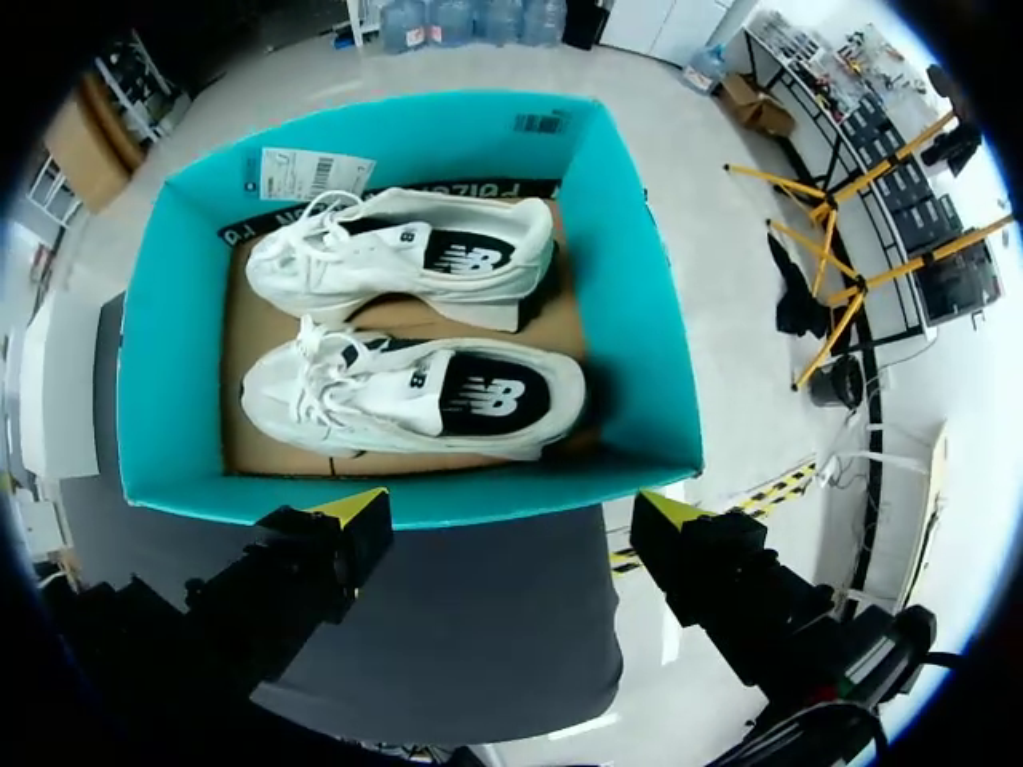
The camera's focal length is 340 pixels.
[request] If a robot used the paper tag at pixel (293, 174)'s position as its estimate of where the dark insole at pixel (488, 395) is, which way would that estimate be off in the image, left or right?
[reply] left
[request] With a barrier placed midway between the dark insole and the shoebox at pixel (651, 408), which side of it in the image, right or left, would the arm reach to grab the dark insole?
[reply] left
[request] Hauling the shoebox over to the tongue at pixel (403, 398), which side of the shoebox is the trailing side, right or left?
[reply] right
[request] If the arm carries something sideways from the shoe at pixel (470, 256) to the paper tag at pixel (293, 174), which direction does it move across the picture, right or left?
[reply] left
